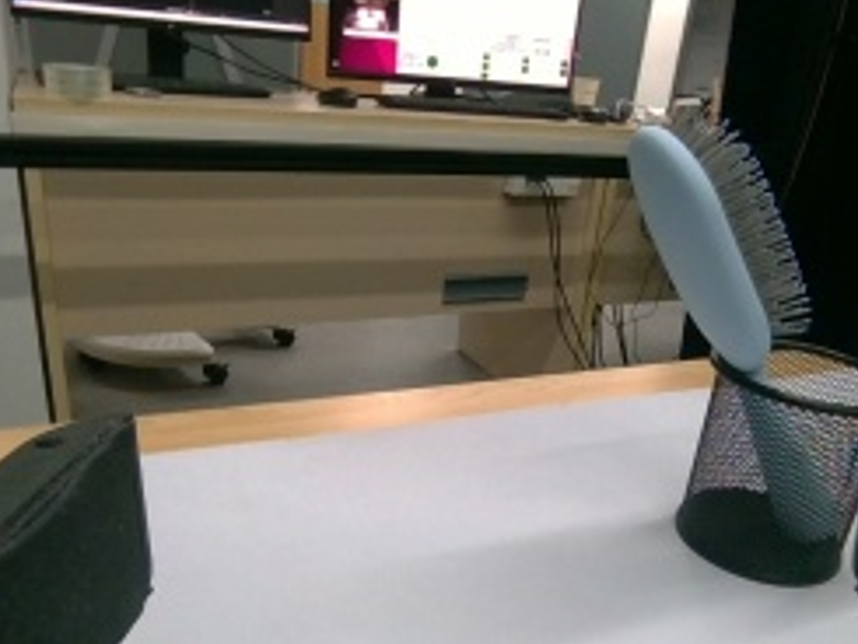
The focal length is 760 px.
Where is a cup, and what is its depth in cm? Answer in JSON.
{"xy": [789, 460], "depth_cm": 34.4}
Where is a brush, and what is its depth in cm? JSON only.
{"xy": [712, 246], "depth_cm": 30.3}
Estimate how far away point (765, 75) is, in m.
1.428
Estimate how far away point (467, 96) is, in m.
1.846
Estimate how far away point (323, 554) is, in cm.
36.3
